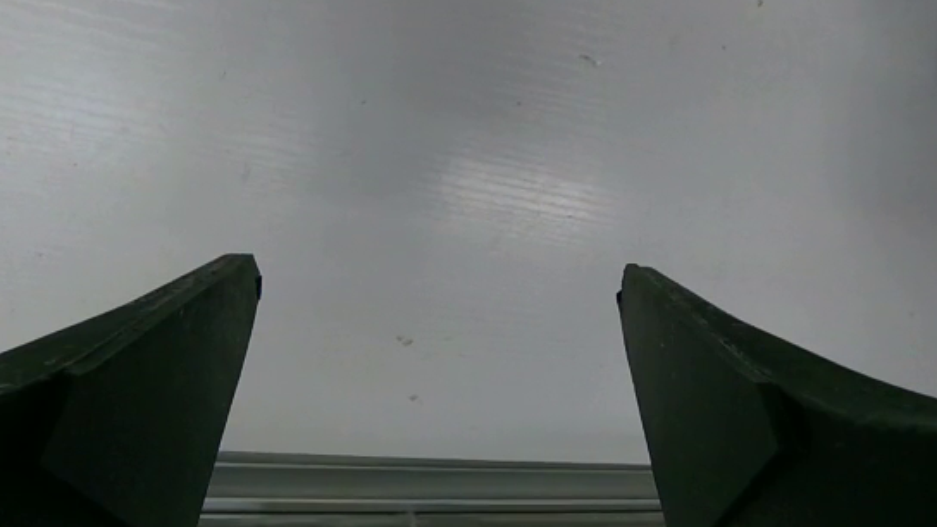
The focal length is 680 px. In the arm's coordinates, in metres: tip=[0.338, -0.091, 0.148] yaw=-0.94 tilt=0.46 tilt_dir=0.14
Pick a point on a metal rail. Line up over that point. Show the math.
Metal rail: pixel (429, 483)
Spot straight below the gripper: (369, 87)
Gap right in the image ~ 0.022 m
Gap up in the image ~ -0.246 m
Image right, in the arm's axes = (cos(yaw), sin(yaw)) = (cos(-0.94), sin(-0.94)) = (0.590, -0.808)
Image up, in the arm's axes = (-sin(yaw), cos(yaw)) = (0.808, 0.590)
Move = gap right * image right + gap up * image up = 0.022 * (0.590, -0.808) + (-0.246) * (0.808, 0.590) = (-0.186, -0.163) m
Goal = tip + move = (0.338, -0.091) + (-0.186, -0.163) = (0.152, -0.254) m
Distance to move = sqrt((-0.186)**2 + (-0.163)**2) = 0.247 m
Lined up before the move (within 0.02 m)? 0.247 >= 0.02, so no
